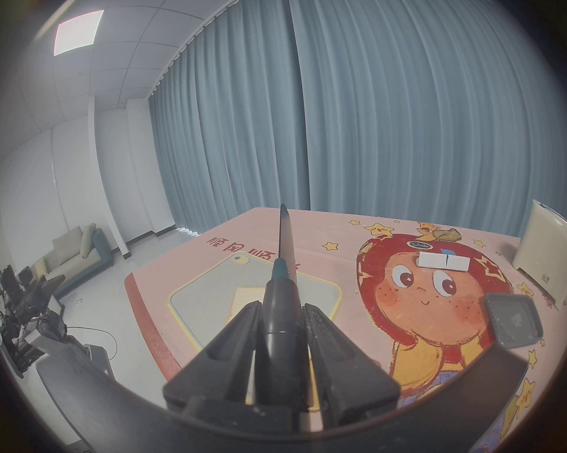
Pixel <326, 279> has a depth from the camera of 25.2 cm.
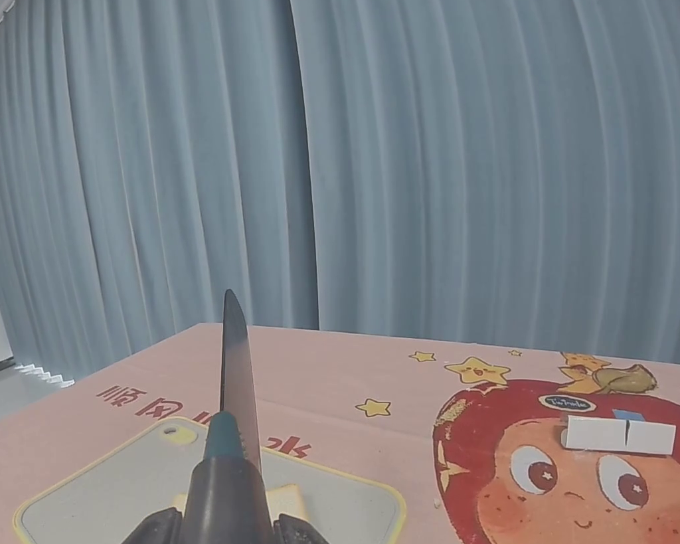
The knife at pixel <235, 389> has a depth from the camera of 11.9 cm.
